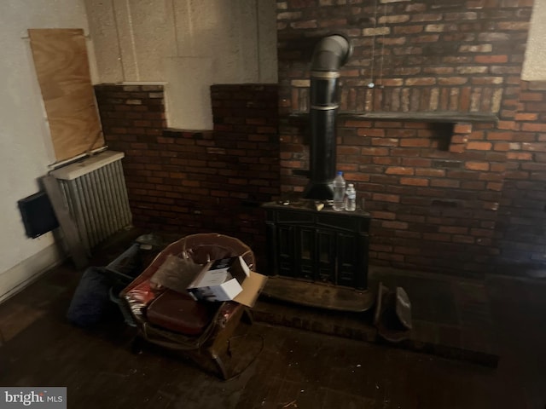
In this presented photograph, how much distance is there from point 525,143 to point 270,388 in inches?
98.4

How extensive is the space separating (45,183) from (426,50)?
10.5ft

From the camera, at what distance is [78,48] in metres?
3.90

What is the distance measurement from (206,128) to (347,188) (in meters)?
1.57

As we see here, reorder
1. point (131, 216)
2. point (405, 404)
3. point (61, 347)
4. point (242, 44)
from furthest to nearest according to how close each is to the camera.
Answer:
point (131, 216) → point (242, 44) → point (61, 347) → point (405, 404)

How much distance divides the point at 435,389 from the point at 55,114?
3.63 metres

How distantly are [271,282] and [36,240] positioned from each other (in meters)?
2.09

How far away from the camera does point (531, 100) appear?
3.02 metres

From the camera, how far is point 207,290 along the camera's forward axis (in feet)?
8.34

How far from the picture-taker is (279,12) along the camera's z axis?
310cm

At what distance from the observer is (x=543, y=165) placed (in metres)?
3.18

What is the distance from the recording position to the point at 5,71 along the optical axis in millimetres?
3271

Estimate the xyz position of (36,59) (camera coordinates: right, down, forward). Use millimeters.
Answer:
(-1927, -1184, 3494)

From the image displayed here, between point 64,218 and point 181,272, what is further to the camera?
point 64,218

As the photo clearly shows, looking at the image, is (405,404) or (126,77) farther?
(126,77)

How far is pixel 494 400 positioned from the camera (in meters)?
2.46

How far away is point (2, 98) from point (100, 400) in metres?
2.35

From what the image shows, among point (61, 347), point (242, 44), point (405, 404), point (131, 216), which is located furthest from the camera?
point (131, 216)

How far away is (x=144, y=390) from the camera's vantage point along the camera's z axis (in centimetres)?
260

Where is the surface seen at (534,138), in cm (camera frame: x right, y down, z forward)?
(190, -48, 312)

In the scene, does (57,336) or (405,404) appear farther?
(57,336)

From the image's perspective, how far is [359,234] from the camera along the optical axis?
9.60 ft

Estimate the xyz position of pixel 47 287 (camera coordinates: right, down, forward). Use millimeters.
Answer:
(-1896, 699, 3607)
